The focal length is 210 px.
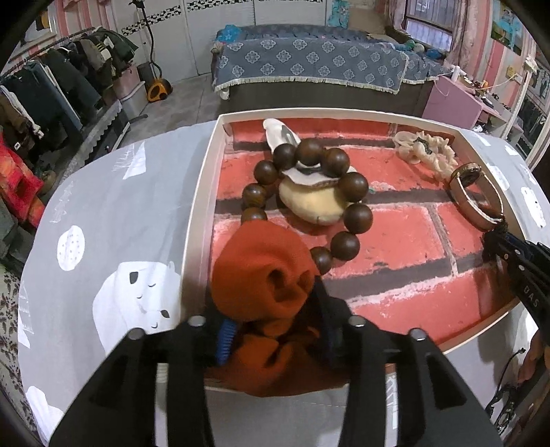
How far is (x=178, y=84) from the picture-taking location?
91.97 inches

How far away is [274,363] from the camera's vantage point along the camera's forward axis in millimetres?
76

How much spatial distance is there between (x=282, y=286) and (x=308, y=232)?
8.5cm

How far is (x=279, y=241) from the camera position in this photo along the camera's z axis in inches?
3.40

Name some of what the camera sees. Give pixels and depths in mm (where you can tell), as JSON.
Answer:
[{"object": "white-rimmed tray", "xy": [203, 193], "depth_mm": 153}, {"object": "cream plush clip", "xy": [316, 203], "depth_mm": 133}, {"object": "rust-orange scrunchie", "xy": [261, 261], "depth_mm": 77}, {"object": "dark wooden bead bracelet", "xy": [358, 217]}]

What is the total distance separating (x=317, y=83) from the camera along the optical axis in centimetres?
111.9

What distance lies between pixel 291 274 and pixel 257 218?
0.073 metres

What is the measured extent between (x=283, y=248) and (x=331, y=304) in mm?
33

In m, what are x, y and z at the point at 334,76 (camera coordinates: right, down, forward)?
(0.378, -0.954, 1.073)

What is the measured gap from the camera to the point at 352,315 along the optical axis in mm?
78

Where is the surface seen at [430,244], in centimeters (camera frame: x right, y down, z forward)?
(13.4, 1.6, 14.7)

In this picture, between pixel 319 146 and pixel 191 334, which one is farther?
pixel 319 146

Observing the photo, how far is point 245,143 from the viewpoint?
221 millimetres

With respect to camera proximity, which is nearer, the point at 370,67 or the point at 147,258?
the point at 147,258

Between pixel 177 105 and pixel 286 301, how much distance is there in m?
2.546

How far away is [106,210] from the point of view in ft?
0.582

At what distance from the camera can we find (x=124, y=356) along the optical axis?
0.161ft

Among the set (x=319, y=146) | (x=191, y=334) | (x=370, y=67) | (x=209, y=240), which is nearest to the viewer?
(x=191, y=334)
